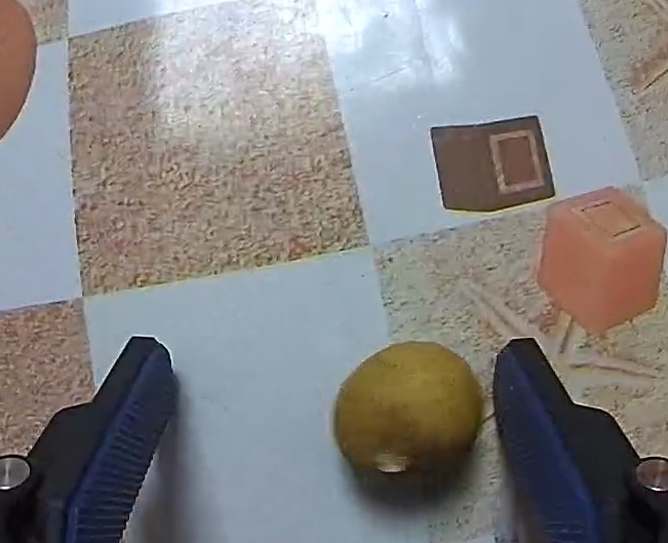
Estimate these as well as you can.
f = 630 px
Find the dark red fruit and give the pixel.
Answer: Not in the image
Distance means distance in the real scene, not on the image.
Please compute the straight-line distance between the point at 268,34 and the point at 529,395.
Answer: Approx. 98 mm
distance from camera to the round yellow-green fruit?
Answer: Approx. 107 mm
